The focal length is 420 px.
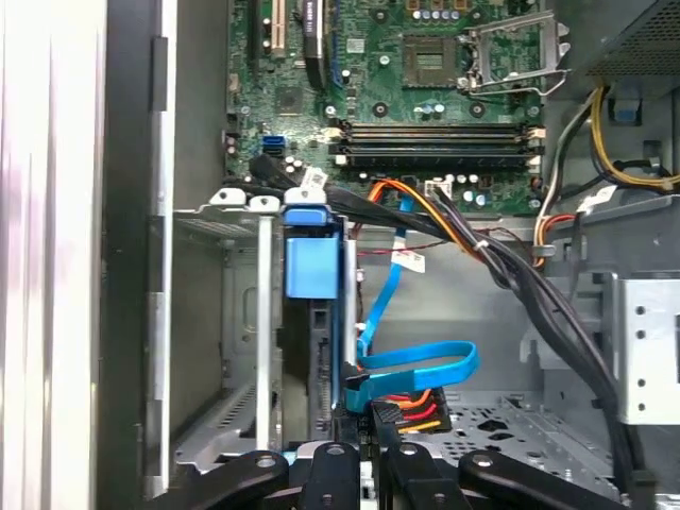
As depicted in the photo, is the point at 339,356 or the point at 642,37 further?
the point at 642,37

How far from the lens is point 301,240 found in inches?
7.20

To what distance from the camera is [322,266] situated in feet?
0.600

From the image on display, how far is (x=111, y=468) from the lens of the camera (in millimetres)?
166

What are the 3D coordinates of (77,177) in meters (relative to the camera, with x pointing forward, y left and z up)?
(0.350, 0.219, 0.070)

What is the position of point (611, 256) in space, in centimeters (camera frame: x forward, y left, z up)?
(23.8, -15.6, 0.3)

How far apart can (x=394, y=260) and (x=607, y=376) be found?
0.131 meters

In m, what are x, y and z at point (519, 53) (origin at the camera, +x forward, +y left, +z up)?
(0.324, -0.140, 0.161)

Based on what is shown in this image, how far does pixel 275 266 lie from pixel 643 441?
19.6cm

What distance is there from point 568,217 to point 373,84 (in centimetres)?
17.4

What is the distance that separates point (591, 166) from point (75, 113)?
424 millimetres

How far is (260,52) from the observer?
0.327 metres

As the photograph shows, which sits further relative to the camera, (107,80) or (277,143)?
(277,143)

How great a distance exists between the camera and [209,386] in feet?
0.941

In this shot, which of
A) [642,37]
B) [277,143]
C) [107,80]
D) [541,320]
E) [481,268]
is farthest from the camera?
[481,268]

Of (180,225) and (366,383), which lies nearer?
(366,383)

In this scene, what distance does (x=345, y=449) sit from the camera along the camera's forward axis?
115 mm

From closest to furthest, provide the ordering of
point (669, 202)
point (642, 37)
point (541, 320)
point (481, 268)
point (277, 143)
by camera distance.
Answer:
point (669, 202)
point (541, 320)
point (642, 37)
point (277, 143)
point (481, 268)

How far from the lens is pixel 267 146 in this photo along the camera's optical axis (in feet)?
1.055

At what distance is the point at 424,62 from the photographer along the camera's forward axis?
326mm

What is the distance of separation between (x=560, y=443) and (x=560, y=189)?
0.183 m

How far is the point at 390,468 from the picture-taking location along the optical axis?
0.355 feet

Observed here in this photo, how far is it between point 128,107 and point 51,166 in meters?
0.239
